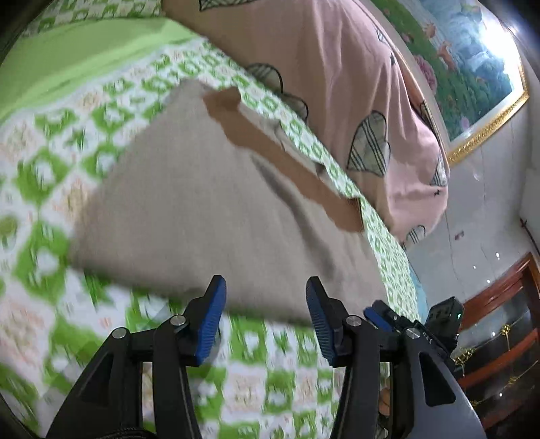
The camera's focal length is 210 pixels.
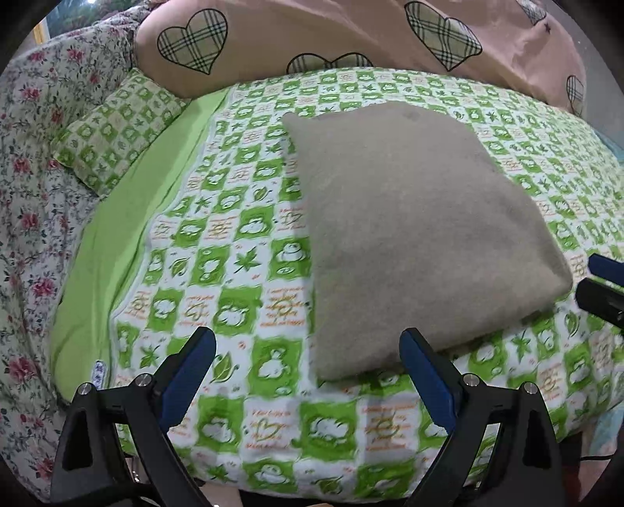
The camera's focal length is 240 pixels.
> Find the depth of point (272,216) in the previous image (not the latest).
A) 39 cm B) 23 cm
B
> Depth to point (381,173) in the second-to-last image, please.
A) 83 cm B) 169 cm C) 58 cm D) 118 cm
C
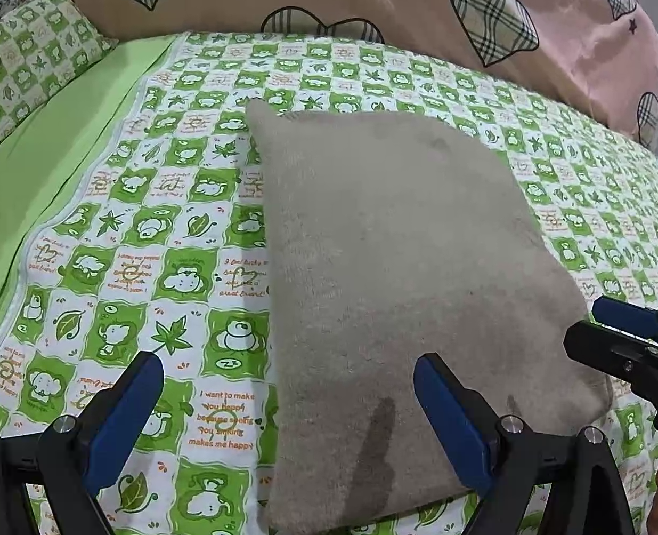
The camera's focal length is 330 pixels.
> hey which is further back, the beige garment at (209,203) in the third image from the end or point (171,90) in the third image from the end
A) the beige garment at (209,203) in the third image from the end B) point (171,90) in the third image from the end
B
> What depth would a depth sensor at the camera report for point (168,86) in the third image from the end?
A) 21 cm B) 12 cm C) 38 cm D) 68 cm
A
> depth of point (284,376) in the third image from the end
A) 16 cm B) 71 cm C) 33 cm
A
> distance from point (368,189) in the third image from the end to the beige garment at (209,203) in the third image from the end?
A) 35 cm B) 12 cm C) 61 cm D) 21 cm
C
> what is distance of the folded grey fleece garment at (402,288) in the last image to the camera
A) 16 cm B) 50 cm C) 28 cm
A
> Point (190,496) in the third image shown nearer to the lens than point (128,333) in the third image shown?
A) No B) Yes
B
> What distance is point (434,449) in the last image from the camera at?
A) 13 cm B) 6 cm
A
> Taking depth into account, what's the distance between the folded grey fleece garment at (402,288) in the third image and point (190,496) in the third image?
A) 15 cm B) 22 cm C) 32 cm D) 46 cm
A
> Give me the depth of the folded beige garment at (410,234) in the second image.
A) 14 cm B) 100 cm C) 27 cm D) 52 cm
A
